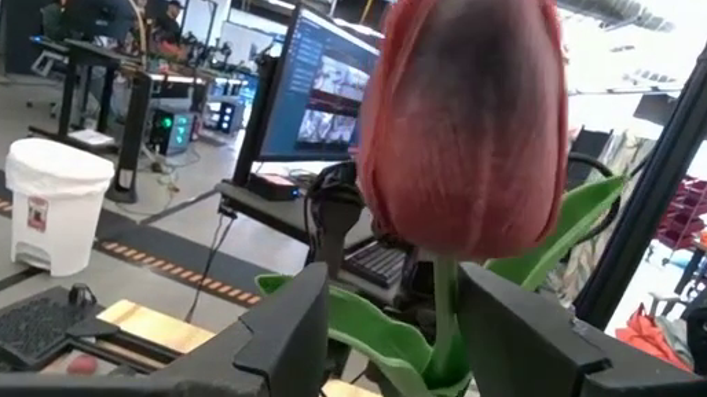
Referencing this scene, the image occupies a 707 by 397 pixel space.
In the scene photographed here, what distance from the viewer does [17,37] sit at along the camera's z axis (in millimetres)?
4849

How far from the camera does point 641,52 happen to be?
484.1 centimetres

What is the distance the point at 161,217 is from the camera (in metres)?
3.36

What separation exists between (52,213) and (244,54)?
3868 millimetres

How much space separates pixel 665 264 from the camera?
380.5 cm

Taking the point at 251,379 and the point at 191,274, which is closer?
the point at 251,379

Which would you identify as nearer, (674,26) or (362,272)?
(362,272)

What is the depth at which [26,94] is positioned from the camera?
5.14 meters

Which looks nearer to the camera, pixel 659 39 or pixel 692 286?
pixel 692 286

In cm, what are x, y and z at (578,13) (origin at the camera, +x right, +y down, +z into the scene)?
(217.7, -179.6, 435.1)

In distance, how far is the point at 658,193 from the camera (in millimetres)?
549

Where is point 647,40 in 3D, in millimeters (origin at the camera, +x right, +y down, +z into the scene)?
(3137, -1688, 4785)

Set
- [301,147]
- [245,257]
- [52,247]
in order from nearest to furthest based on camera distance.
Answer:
1. [301,147]
2. [52,247]
3. [245,257]

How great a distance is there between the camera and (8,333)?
1.07 meters

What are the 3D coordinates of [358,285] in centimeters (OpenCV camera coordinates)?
(1.2, 22.7, 116.1)

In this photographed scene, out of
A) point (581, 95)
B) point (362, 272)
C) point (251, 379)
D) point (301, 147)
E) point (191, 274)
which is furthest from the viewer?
point (581, 95)

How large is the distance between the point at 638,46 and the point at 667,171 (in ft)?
17.48

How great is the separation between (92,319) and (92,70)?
3.96 metres

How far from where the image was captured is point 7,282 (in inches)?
83.70

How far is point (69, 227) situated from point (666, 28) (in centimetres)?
540.9

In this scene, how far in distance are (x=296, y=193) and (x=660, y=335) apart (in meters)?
2.21

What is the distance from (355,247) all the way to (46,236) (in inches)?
71.11

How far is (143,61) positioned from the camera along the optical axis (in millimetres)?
3861
